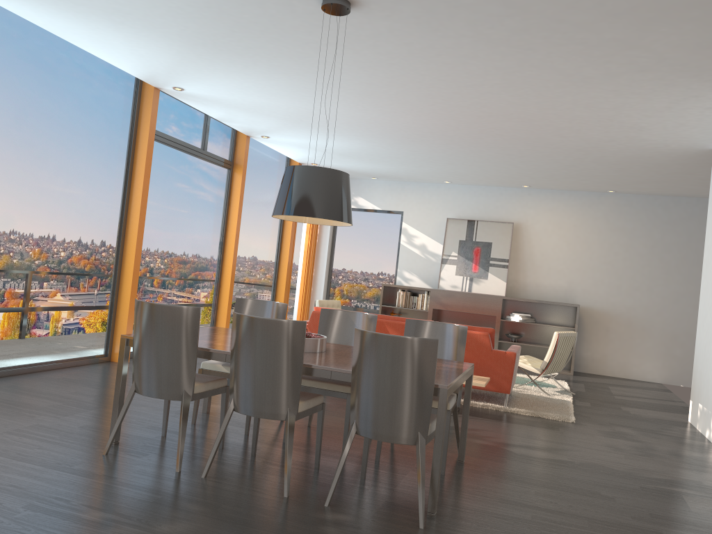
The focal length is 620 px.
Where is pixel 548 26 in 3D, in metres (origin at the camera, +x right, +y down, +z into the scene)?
(1.36, -1.66, 4.35)

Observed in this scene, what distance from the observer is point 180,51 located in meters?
5.71

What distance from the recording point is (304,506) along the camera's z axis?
130 inches

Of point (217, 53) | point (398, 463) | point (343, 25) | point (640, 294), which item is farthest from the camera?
point (640, 294)

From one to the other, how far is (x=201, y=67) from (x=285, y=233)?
5.06 meters

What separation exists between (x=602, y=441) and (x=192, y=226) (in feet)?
18.5

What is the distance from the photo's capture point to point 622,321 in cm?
1053

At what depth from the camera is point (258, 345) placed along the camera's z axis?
3485 mm

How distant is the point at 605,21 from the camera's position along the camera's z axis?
13.7 ft

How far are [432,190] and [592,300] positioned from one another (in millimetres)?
3481

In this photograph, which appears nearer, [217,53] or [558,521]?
[558,521]

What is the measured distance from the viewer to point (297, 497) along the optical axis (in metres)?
3.41

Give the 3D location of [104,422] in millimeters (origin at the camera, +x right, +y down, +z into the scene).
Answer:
(-1830, 1171, 4490)

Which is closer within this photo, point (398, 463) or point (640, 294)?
point (398, 463)

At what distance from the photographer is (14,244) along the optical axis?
18.5ft

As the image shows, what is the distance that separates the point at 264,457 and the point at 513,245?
26.4ft

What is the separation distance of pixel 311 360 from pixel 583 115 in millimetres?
4245

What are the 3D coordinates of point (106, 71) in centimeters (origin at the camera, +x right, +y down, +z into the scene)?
(-264, -201, 654)

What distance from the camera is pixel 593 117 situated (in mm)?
6411

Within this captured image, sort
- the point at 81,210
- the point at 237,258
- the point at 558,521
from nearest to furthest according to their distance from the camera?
the point at 558,521
the point at 81,210
the point at 237,258

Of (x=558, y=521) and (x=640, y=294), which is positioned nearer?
(x=558, y=521)

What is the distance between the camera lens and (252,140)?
31.7 ft

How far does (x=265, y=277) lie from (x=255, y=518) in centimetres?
763
